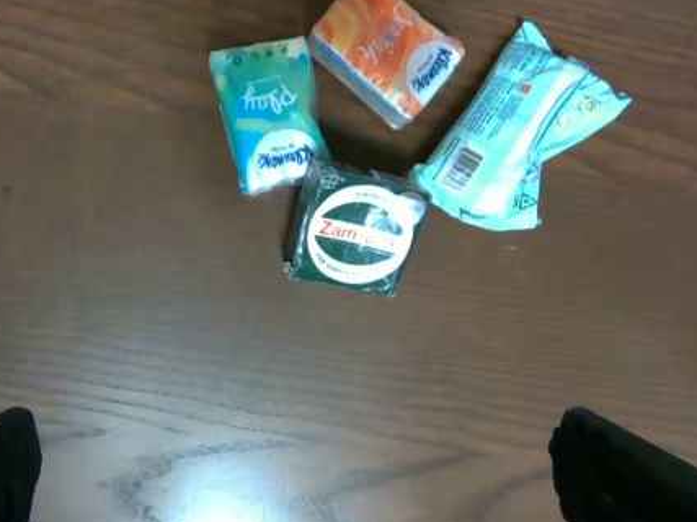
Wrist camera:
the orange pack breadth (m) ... 0.072
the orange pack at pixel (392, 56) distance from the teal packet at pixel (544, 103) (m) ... 0.088
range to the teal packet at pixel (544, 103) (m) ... 0.289
